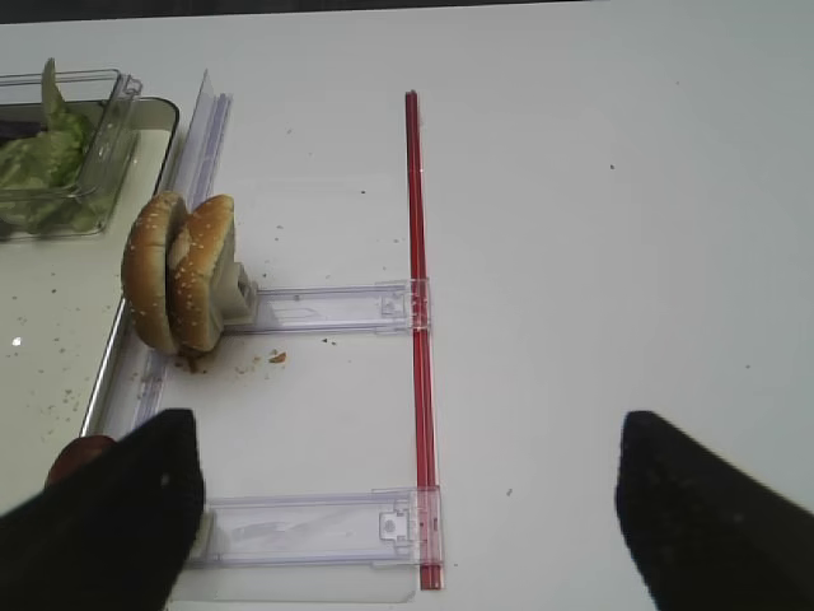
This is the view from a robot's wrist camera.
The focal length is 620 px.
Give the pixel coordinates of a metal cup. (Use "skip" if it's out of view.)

skip

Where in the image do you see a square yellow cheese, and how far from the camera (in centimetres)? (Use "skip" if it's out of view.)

skip

